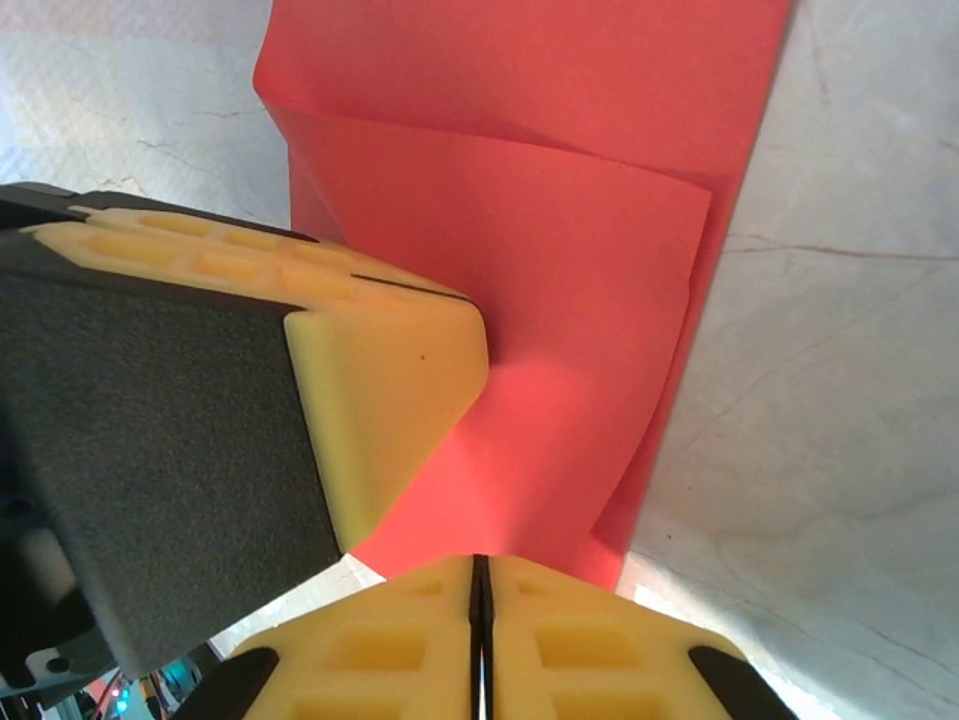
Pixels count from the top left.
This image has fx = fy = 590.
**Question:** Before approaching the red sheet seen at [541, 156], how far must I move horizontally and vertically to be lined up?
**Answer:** right: 0.3 inches and up: 2.4 inches

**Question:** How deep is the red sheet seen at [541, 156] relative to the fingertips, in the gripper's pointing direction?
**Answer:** 0.9 inches

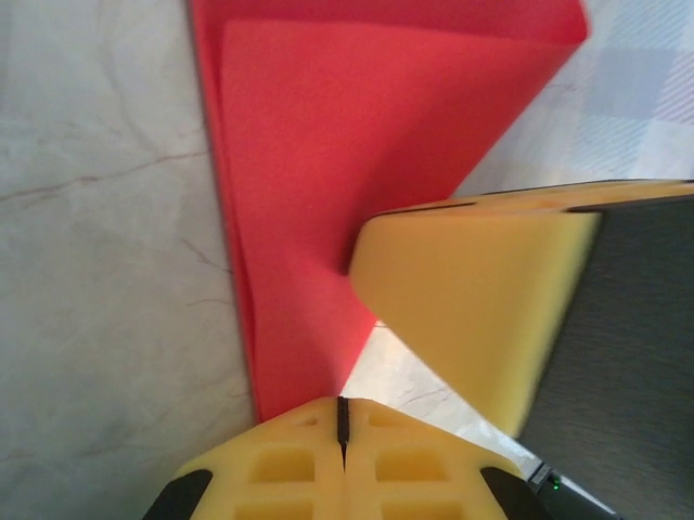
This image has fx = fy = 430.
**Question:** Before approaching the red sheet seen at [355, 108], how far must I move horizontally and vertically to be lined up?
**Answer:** right: 0.1 inches and up: 2.5 inches

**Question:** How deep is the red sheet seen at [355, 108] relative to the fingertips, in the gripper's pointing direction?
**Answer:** 0.3 inches

